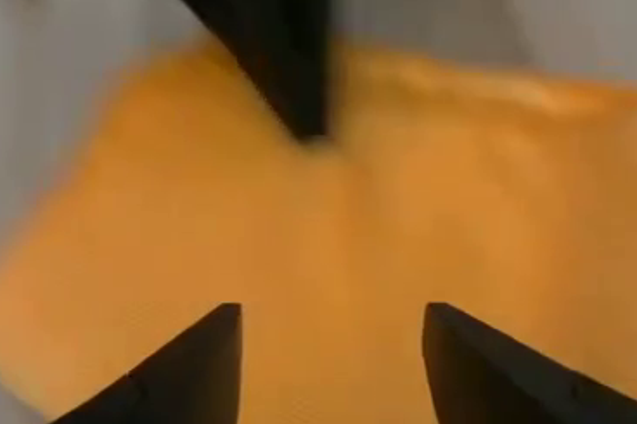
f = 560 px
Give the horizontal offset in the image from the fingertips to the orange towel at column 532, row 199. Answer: Laterally, the orange towel lies away from the gripper tips by 0.061 metres to the right.
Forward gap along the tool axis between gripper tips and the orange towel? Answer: In the pointing direction, the distance still to close between the jaws and the orange towel is 0.063 metres.
